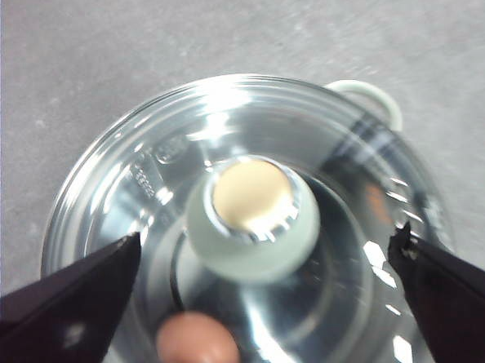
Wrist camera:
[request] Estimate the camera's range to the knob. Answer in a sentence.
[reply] Measured from the camera, the knob is 17.9 centimeters away.
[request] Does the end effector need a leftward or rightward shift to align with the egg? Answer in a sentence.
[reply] For alignment with the egg, the direction of travel is left.
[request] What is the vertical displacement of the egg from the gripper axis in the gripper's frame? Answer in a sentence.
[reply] On the wrist cam picture, the egg is away from where the fingers aim, vertically, by 12.2 centimeters down.
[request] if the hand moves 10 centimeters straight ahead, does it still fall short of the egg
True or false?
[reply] False.
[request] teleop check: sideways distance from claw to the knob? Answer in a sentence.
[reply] Seen from the wrist camera, the knob is offset from the fingertips by 0.7 centimeters to the left.
